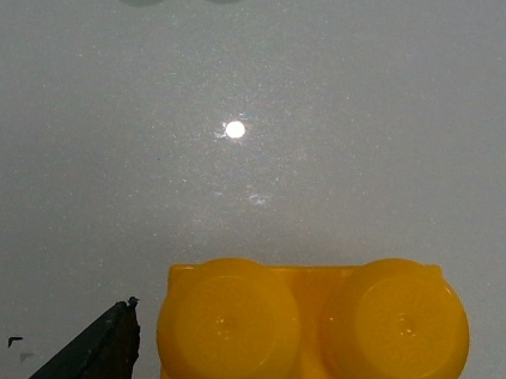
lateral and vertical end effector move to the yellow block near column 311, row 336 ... 2mm to the left; 0mm down
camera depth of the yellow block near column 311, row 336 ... 91mm
